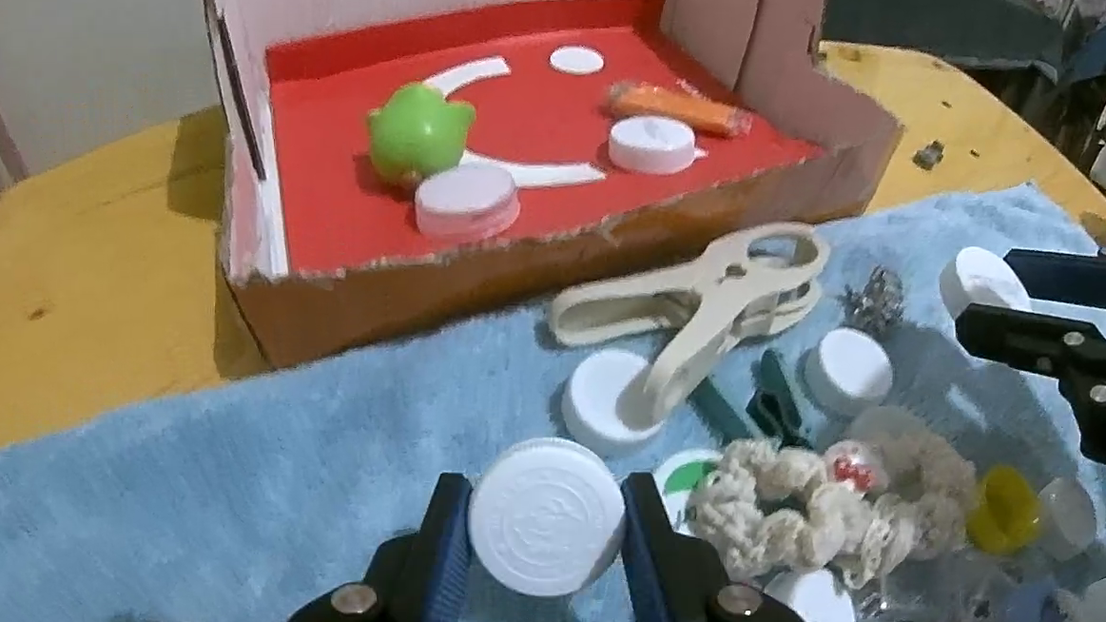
**Where should a robot be, left or right of the blue cloth at (345,453), to pull it away from the side edge of the picture it's nearest?**
right

**Once the picture is rotated 180 degrees, which would have the larger top-origin y pixel value, the white cap at (546,513) or the green toy?**
the green toy

**If someone said the green toy is nearer the camera than the white cap at (546,513), would they be right or wrong?**
wrong

